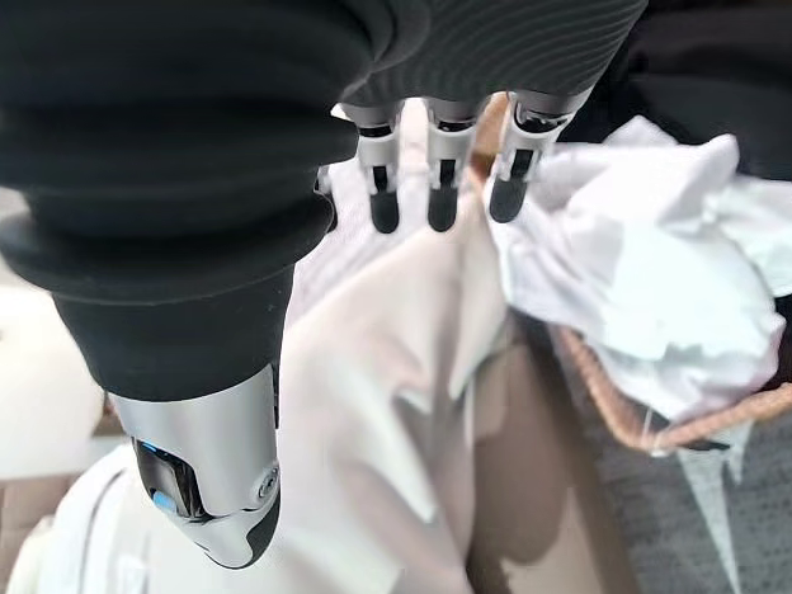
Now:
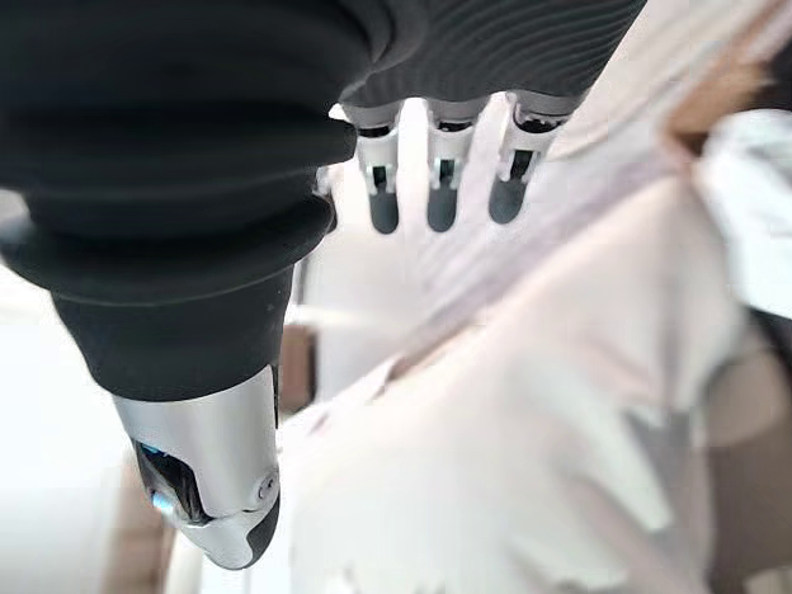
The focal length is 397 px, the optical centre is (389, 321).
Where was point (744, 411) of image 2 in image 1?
[504, 398]
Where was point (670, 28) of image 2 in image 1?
hidden
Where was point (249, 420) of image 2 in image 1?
on the gripper
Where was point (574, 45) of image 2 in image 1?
on the gripper
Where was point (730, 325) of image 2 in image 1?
[495, 322]
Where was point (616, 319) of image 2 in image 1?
[403, 316]
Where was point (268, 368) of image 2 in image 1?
on the gripper
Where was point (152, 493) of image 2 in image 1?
on the gripper
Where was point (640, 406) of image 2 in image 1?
[414, 396]
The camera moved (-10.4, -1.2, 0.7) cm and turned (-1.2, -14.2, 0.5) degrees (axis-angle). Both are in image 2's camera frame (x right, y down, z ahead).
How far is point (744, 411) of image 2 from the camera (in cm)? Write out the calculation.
Match in image 1: (504, 398)
Lens distortion: small
Without the rotation = (504, 398) rotated by (1.2, 14.2, -0.5) degrees = (621, 396)
Disparity in x = 621 - 744 = -123 px
Pixels from centre = 621 - 389 = 232 px
Depth = (focal length * move right - pixels from centre * move ahead) / disparity = (397 * (-10.4) - 232 * 0.7) / (-123) = (-4128.8 - 162.4) / (-123) = -4291.2 / (-123) = 34.9 cm
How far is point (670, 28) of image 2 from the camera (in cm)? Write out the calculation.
Match in image 1: hidden, so can't triangulate
Estimated depth: about 69.9 cm
